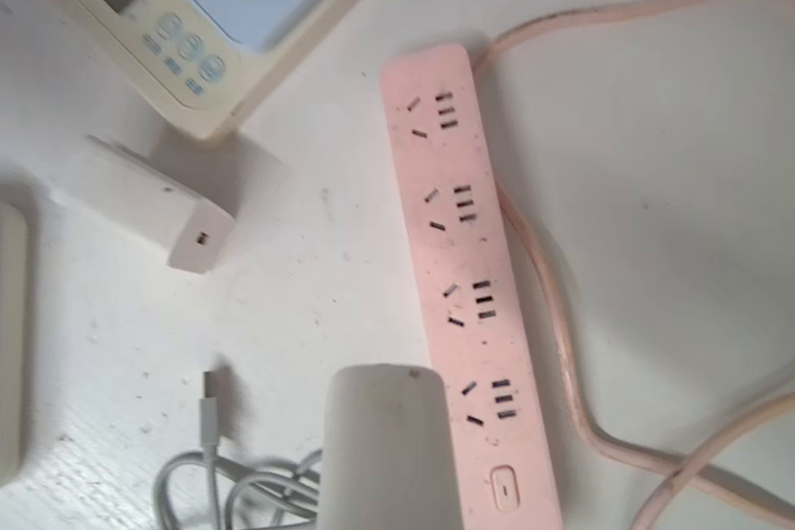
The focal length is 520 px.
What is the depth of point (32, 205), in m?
0.263
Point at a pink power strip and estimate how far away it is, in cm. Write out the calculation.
Pixel: (477, 290)
Endpoints: (422, 327), (520, 308)
Size in the image = sqrt((520 - 422)**2 + (327 - 308)**2) = 100 px
Physical size ~ 4.4 cm
Depth = focal length * physical size / size in the image = 520 * 4.4 / 100 = 22.9 cm
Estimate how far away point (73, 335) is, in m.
0.260
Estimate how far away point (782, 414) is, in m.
0.253
